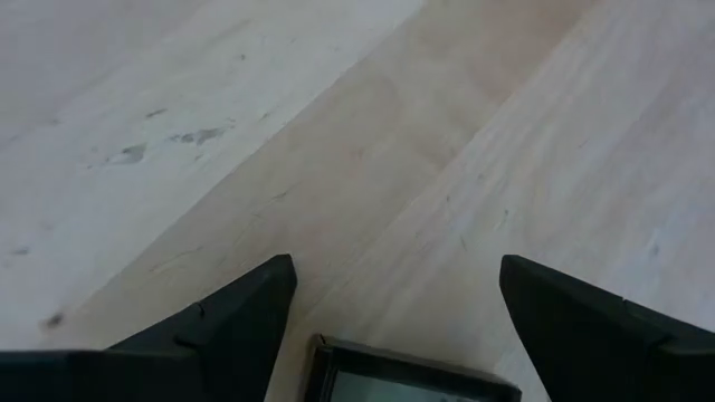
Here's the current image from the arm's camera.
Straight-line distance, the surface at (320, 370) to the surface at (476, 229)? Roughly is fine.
63 mm
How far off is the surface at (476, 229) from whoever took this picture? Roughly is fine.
114 mm
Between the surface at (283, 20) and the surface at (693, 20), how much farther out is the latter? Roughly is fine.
26 mm
